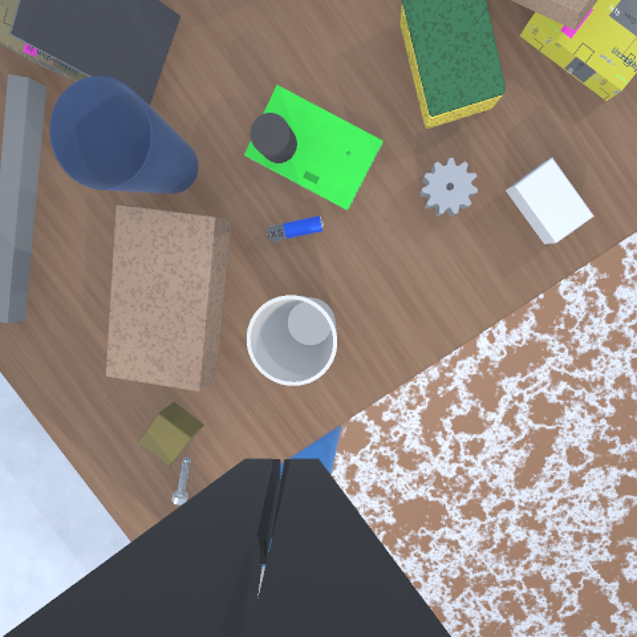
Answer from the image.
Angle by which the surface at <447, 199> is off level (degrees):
0 deg
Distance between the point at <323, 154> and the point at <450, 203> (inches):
5 in
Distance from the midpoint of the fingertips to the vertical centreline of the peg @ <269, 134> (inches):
7 in
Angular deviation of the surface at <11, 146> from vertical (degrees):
90 deg
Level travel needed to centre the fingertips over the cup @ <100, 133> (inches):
9 in
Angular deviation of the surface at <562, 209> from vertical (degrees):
90 deg
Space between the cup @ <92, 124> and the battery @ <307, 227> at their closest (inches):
3 in
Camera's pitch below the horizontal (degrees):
79 deg
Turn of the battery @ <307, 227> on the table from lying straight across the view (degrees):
11 deg
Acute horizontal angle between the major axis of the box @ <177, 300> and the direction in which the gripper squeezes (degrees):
83 deg
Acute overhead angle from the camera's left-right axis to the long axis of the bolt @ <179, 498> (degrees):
78 deg
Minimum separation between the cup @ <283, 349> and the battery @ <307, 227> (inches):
2 in
